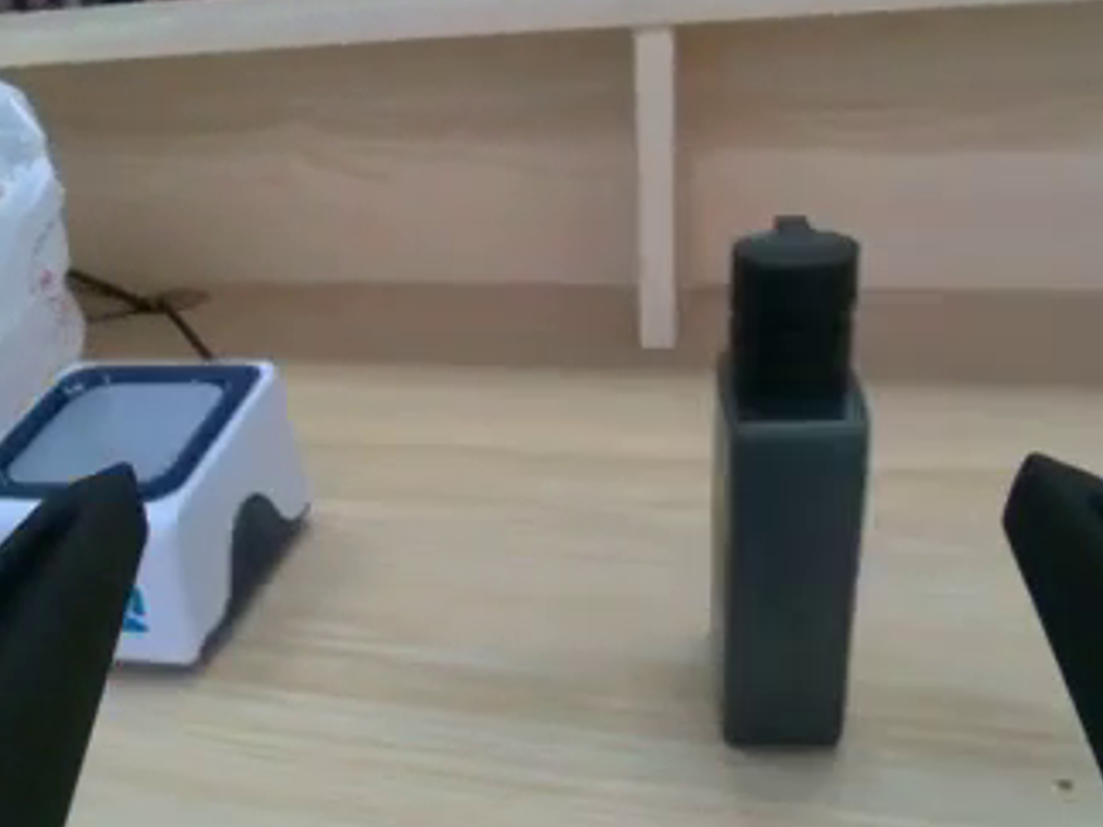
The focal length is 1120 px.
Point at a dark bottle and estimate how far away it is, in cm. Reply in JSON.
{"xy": [790, 480], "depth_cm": 27.0}
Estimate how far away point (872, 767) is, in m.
0.314
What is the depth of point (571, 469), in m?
0.474
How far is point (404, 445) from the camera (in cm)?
51.3
